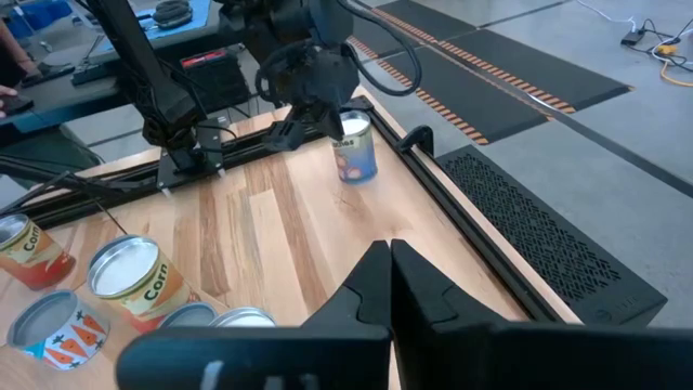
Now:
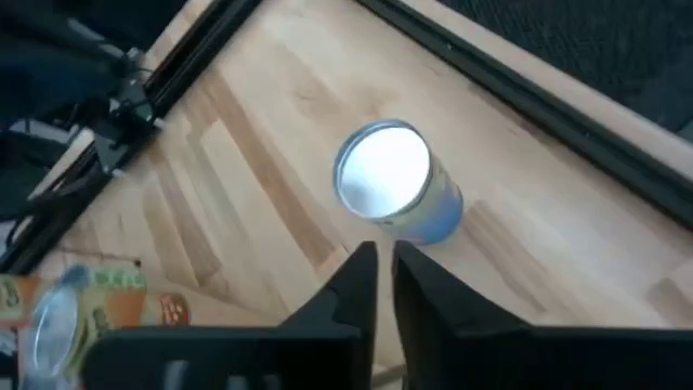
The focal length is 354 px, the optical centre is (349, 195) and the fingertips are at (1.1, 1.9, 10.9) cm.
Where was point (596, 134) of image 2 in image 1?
[531, 294]
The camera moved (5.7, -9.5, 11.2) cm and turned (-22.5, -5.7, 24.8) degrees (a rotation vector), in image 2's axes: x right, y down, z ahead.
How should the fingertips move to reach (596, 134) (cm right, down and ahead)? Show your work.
Match in image 1: (531, 294)
Lens distortion: small
Without the rotation = (531, 294) rotated by (22.5, 5.7, -24.8) degrees = (576, 58)
Shift in y = 58 - 134 = -76 px
Pixels from centre = 58 - 195 = -137 px
Depth = (focal length * move down - pixels from centre * move ahead) / shift = (354 * (-9.5) - (-137) * 11.2) / (-76) = (-3363 - (-1534.4)) / (-76) = -1828.6 / (-76) = 24.1 cm
Right of the camera ≈ 17.0 cm
Down from the camera ≈ -4.2 cm
Offset = (right, down, depth) - fingertips = (17.0, -4.2, 24.1) - (1.1, 1.9, 10.9) = (15.9, -6.1, 13.2) cm
Between the fingers? no
